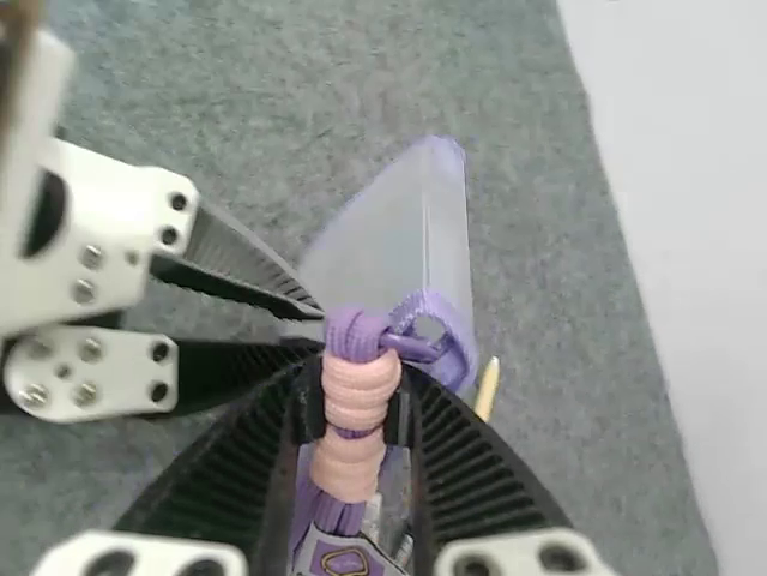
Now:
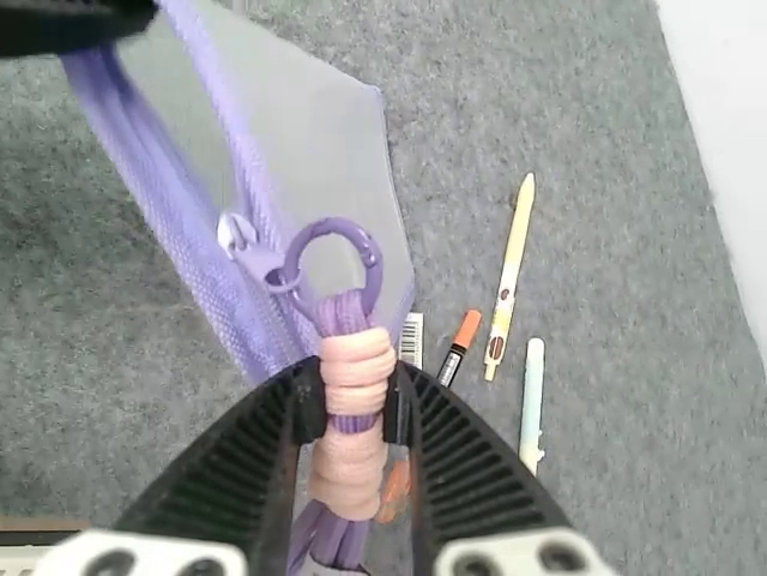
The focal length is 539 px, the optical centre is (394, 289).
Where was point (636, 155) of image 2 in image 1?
[593, 345]
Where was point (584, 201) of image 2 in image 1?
[542, 385]
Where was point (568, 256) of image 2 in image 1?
[525, 439]
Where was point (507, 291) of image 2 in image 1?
hidden
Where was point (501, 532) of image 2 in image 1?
on the gripper
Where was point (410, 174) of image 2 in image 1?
hidden
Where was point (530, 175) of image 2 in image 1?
[493, 360]
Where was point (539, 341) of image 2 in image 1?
hidden
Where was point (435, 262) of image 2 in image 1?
hidden
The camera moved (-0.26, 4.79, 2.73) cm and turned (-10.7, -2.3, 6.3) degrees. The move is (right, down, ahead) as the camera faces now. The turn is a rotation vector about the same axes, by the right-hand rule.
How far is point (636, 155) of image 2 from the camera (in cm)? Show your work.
Match in image 1: (593, 345)
Lens distortion: small
Corrected for the turn = (593, 345) rotated by (10.7, 2.3, -6.3) degrees = (618, 220)
Parallax in y = 220 - 155 = 65 px
Pixels from centre = 220 - 289 = -69 px
Depth = (focal length × move down - pixels from centre × move ahead) / parallax = (539 × 4.79 - (-69) × 2.73) / 65 = (2581.81 - (-188.37)) / 65 = 2770.18 / 65 = 42.6 cm
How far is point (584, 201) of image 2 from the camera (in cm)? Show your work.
Match in image 1: (542, 385)
Lens distortion: small
Corrected for the turn = (542, 385) rotated by (10.7, 2.3, -6.3) degrees = (568, 266)
Parallax in y = 266 - 201 = 65 px
Pixels from centre = 266 - 289 = -23 px
Depth = (focal length × move down - pixels from centre × move ahead) / parallax = (539 × 4.79 - (-23) × 2.73) / 65 = (2581.81 - (-62.79)) / 65 = 2644.6 / 65 = 40.7 cm
